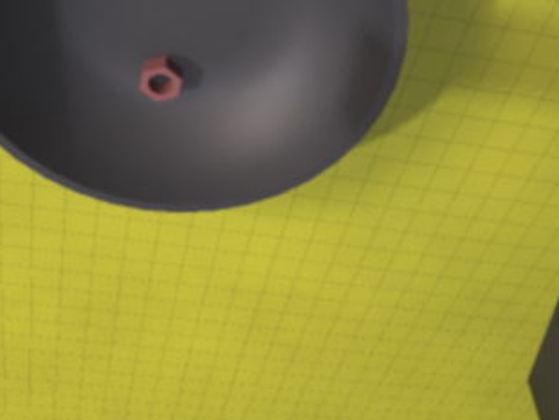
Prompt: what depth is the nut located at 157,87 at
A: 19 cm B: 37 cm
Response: A

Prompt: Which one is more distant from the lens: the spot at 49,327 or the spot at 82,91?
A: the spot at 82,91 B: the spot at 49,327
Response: B

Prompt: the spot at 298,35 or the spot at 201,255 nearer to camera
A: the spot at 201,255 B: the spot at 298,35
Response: B

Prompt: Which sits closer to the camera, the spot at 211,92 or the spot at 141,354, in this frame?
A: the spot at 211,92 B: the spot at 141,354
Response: A

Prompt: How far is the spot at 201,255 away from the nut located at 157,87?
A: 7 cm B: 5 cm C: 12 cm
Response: A

